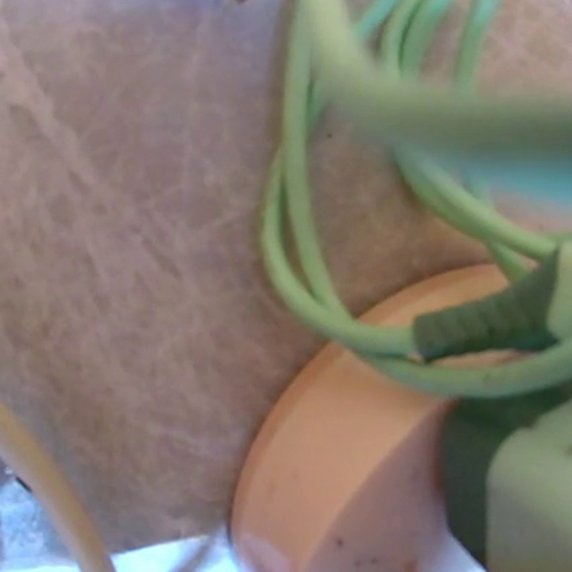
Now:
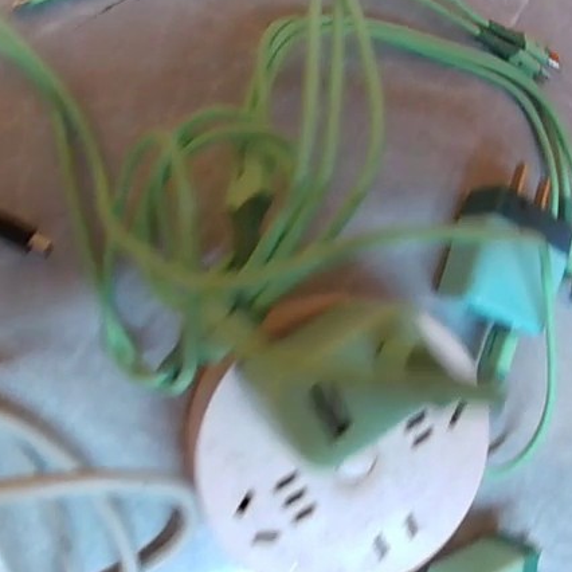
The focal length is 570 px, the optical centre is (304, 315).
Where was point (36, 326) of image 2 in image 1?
[155, 141]
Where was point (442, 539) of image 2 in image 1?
out of view
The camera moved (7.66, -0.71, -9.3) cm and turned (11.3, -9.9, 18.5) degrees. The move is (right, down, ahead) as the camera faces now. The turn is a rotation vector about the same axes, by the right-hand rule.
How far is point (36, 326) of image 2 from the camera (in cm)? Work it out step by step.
Same point in image 1: (155, 141)
Lens distortion: too large to triangulate
Depth ≈ 17.1 cm
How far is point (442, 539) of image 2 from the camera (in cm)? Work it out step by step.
Same point in image 1: out of view, so can't triangulate
Depth ≈ 18.6 cm
